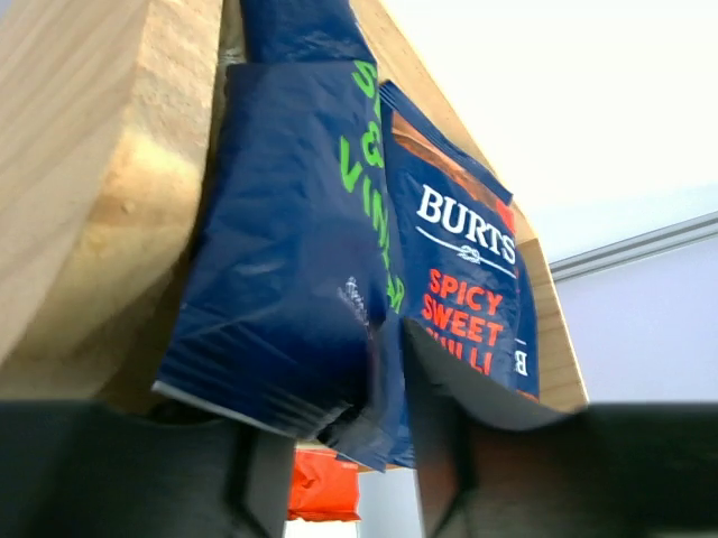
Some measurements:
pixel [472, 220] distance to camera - 218 millimetres.
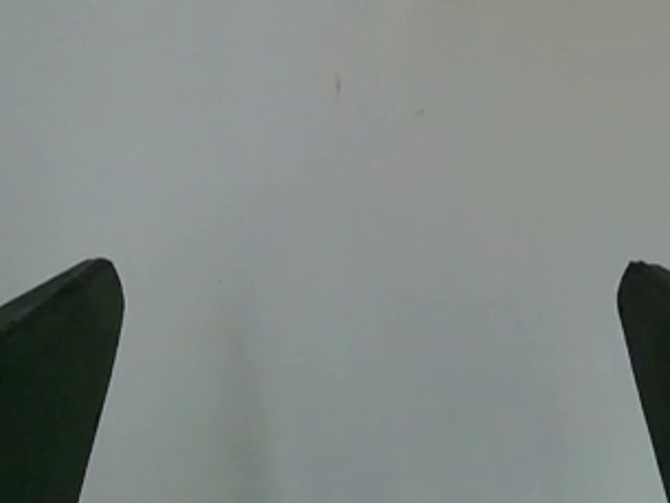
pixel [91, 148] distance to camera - 441 millimetres.
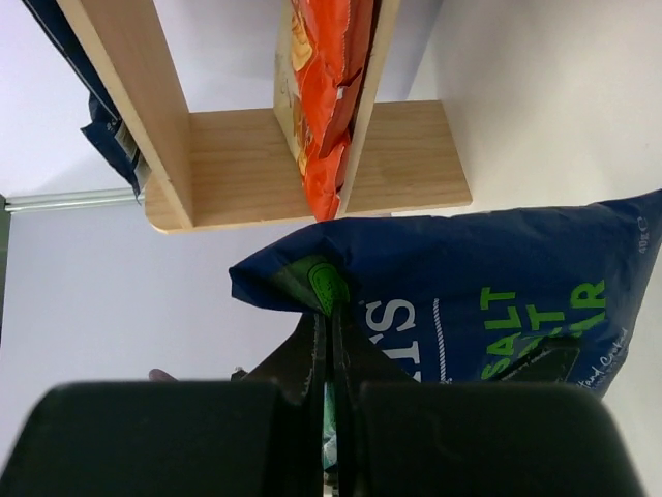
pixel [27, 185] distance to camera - 934 millimetres.
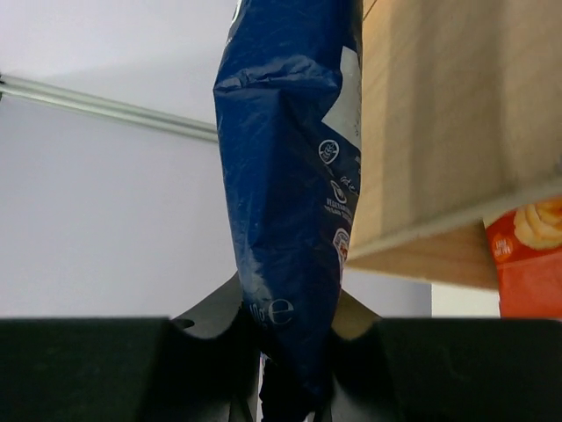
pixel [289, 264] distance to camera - 79 millimetres.
